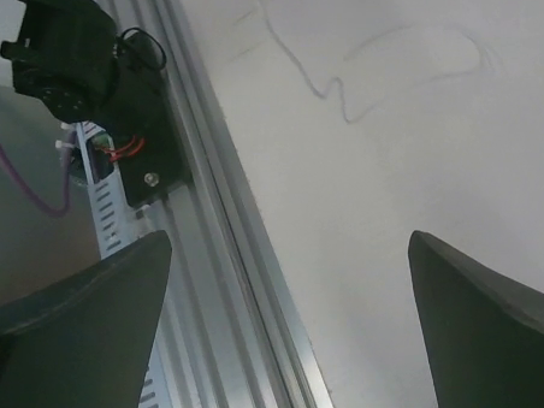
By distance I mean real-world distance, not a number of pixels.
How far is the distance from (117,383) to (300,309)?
259 mm

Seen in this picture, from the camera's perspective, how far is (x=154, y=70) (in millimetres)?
481

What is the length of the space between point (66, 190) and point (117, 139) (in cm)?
9.4

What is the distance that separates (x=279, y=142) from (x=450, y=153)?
0.14 m

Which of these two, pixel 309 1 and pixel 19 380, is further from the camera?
pixel 309 1

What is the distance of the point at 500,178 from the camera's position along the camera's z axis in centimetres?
32.4

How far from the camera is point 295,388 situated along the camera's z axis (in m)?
0.34

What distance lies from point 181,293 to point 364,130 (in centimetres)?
20.6

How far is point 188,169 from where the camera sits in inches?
17.24

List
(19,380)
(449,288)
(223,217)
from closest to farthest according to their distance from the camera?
1. (19,380)
2. (449,288)
3. (223,217)

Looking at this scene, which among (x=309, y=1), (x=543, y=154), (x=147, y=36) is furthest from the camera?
(x=147, y=36)

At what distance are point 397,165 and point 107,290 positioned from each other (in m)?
0.29

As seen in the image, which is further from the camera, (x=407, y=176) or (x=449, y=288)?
(x=407, y=176)

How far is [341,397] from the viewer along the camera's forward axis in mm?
328

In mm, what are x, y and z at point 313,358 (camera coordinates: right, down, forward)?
(31, 113, 344)

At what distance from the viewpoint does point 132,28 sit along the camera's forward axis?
489mm

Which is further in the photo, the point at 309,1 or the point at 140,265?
the point at 309,1

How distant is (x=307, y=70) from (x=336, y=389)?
0.873 feet

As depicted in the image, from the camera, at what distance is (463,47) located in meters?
0.36

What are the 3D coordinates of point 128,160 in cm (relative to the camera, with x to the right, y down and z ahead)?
(-14.1, -4.3, 46.5)

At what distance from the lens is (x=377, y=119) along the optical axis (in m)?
0.38

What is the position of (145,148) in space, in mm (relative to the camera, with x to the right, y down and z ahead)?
(-123, -54, 460)

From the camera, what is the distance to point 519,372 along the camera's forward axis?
7.8cm
